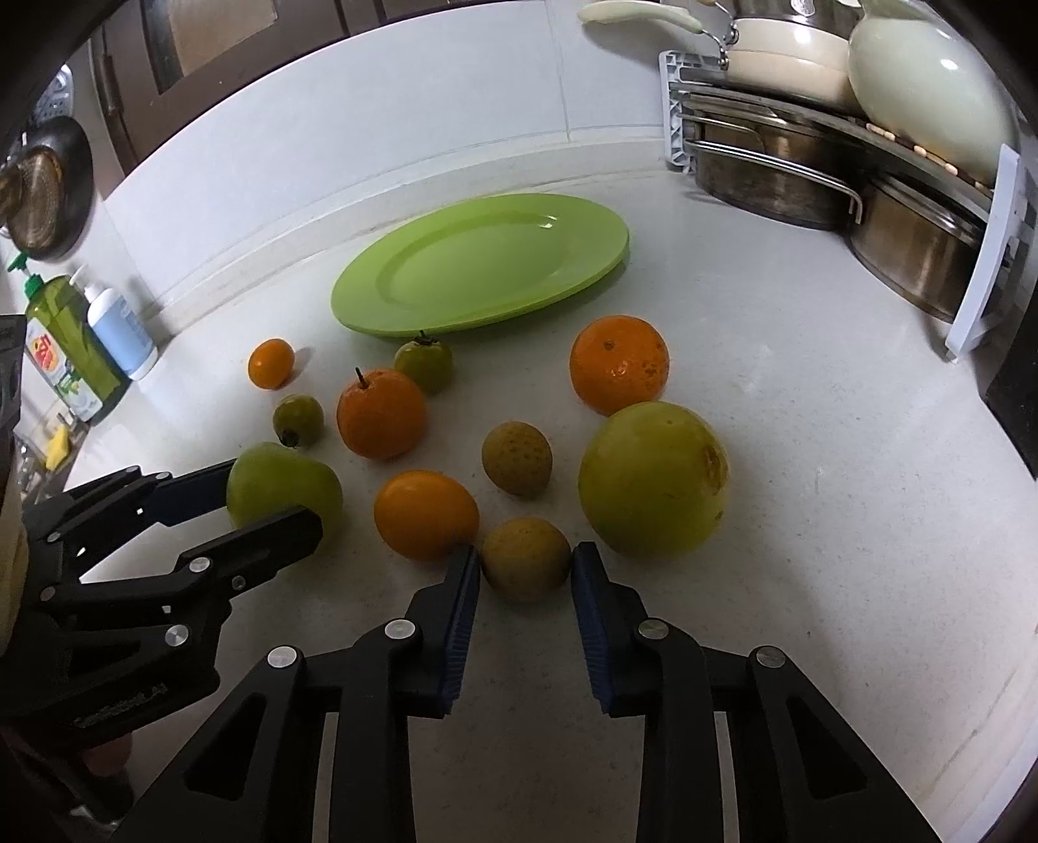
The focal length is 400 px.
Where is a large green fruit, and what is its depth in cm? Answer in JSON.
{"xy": [654, 469], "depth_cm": 10.2}
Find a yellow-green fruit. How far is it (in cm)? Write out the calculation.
Location: (524, 551)
Edges: (488, 581), (562, 534)
Size in pixels = √((562 − 488)² + (581 − 534)²) = 88 px
True size ≈ 2.7 cm
Depth = focal length × true size ÷ size in pixels = 400 × 2.7 ÷ 88 = 12.3 cm
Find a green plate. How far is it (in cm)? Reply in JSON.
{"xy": [477, 261], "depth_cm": 27.3}
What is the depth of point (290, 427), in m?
0.175
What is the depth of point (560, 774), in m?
0.090
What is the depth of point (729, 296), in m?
0.213
